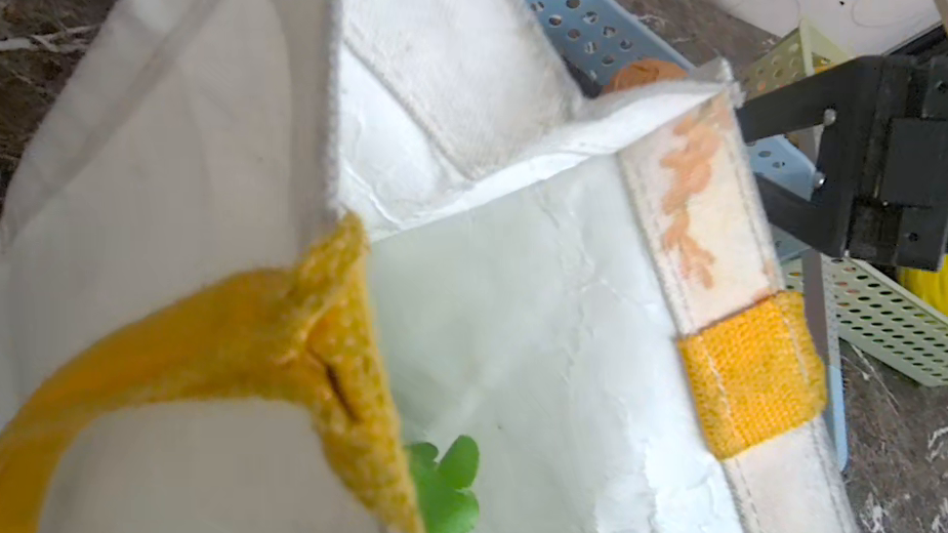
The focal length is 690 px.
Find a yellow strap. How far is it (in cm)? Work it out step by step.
Pixel: (753, 366)
Opposite edges: (729, 317), (784, 432)
Apparent span = sqrt((784 - 729)^2 + (432 - 317)^2) = 127 px
Physical span ≈ 3.7 cm
Distance = focal length * physical span / apparent span = 690 * 3.7 / 127 = 20.1 cm
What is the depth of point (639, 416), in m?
0.227
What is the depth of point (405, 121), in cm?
14.7
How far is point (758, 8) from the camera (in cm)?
71.0
